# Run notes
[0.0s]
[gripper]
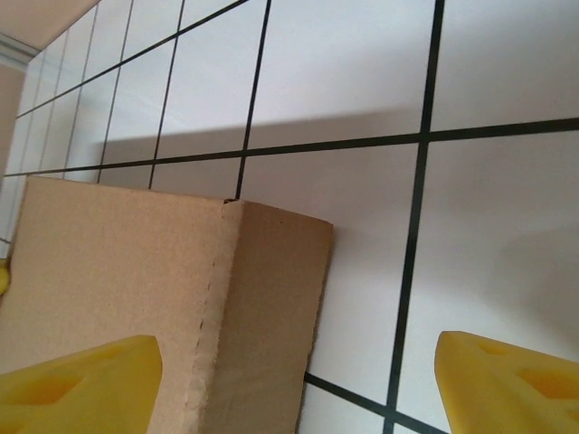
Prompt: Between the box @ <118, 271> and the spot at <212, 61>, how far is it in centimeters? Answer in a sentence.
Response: The estimated distance from the box @ <118, 271> to the spot at <212, 61> is 14.8 centimetres.

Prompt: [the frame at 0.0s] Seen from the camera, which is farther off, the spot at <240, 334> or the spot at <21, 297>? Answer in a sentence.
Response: For the spot at <240, 334> versus the spot at <21, 297>, the deeper object is the spot at <21, 297>.

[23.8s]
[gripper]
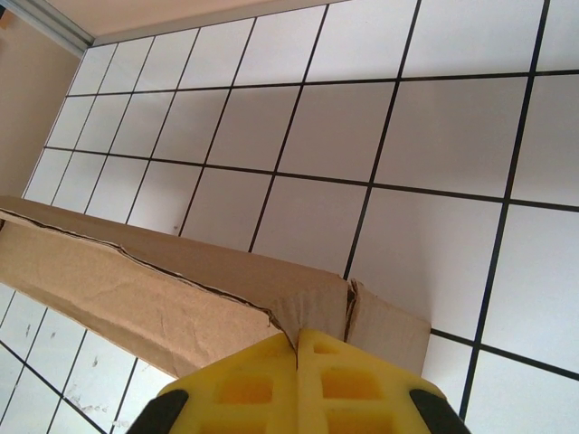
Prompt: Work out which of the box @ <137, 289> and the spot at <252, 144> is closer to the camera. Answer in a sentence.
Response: In this photo, of the box @ <137, 289> and the spot at <252, 144>, the one closer to the camera is the box @ <137, 289>.

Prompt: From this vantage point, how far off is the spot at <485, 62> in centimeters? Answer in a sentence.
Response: Seen from the camera, the spot at <485, 62> lies at a depth of 28.1 centimetres.

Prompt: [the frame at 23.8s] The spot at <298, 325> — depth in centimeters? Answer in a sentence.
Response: The distance from the camera to the spot at <298, 325> is 9.7 centimetres.

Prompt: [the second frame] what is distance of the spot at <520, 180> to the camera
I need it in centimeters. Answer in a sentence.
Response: The spot at <520, 180> sits 24.5 centimetres from the camera.

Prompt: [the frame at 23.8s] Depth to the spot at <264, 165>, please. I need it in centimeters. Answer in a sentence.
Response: Seen from the camera, the spot at <264, 165> lies at a depth of 36.3 centimetres.

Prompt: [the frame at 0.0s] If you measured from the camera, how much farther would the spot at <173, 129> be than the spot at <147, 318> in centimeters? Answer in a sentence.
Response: From the viewpoint, the spot at <173, 129> is farther than the spot at <147, 318> by approximately 11.2 centimetres.

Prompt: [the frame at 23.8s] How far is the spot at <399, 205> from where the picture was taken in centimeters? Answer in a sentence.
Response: The depth at the spot at <399, 205> is 28.3 centimetres.

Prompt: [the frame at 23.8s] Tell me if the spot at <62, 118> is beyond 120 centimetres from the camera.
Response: no

